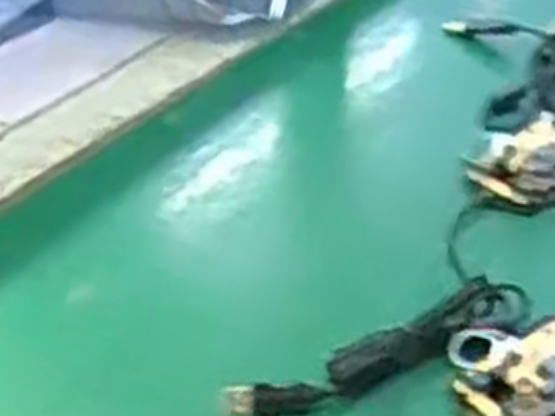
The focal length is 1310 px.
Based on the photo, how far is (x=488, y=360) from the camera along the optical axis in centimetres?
62.8

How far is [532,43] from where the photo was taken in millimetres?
886

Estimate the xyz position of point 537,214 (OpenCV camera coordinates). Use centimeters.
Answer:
(14.9, 0.4, 75.0)

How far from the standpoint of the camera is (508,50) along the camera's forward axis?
35.23 inches

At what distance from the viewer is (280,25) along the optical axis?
0.904 m

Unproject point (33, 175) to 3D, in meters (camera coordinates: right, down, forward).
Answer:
(-0.140, -0.019, 0.758)

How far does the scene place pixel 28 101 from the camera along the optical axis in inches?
32.85

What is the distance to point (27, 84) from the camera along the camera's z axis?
858 millimetres

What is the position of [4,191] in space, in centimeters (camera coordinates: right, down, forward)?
(-15.4, -0.9, 74.3)

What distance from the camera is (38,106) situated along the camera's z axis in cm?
82.4

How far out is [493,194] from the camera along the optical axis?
0.751m

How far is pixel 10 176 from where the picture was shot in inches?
29.64
